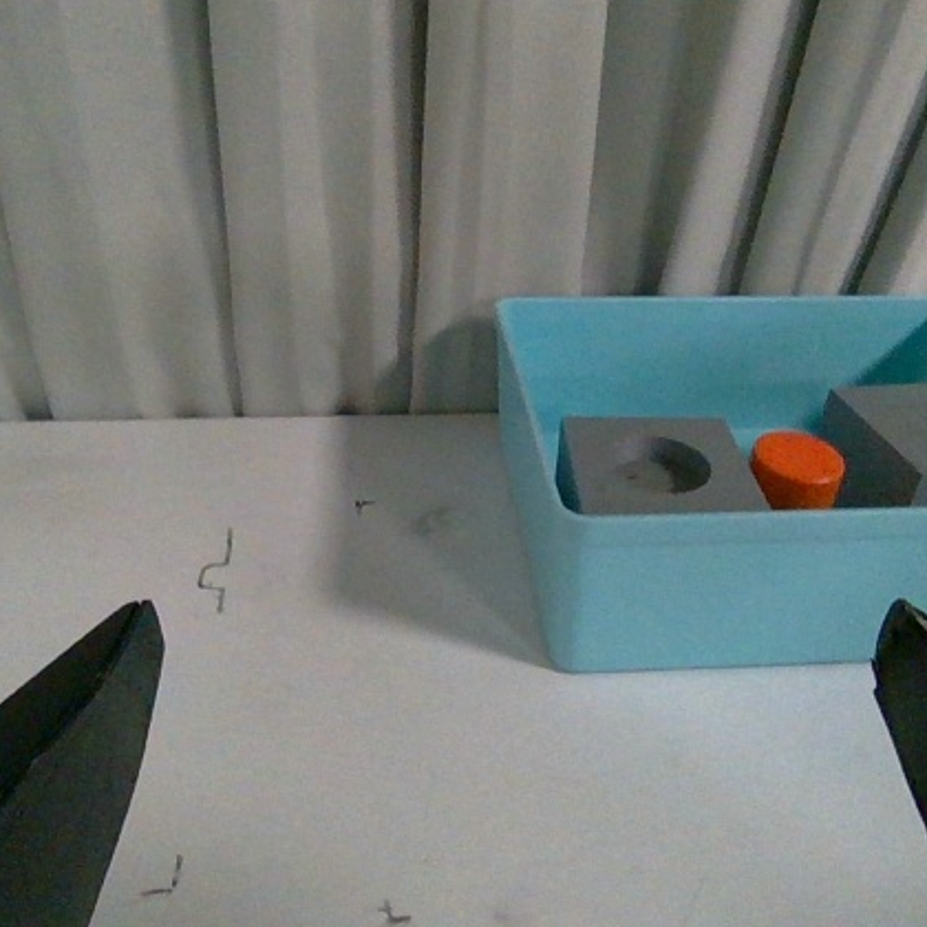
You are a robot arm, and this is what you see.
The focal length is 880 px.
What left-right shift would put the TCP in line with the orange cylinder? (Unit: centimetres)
19.1 cm to the right
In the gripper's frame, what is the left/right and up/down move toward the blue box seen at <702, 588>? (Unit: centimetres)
11.8 cm to the right, 19.2 cm down
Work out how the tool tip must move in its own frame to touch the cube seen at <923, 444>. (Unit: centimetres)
26.1 cm to the right, 17.4 cm down, 32.3 cm forward
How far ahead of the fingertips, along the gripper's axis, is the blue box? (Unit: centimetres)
22.9 cm
